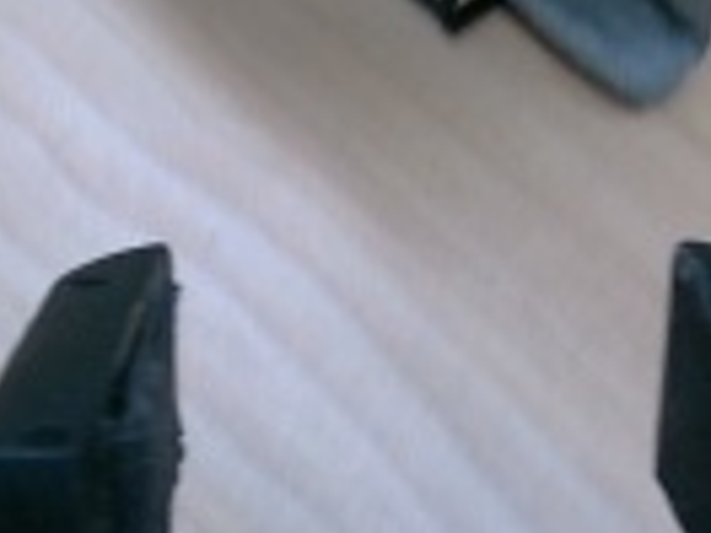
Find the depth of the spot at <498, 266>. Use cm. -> 21.6 cm or so.
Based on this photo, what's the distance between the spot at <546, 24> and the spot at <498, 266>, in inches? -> Best guess: 2.3 in.
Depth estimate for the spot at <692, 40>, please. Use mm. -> 248 mm or so.
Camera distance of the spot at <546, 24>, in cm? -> It's 24.2 cm away.
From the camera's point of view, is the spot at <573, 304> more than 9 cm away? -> yes
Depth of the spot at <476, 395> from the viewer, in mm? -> Depth: 201 mm.
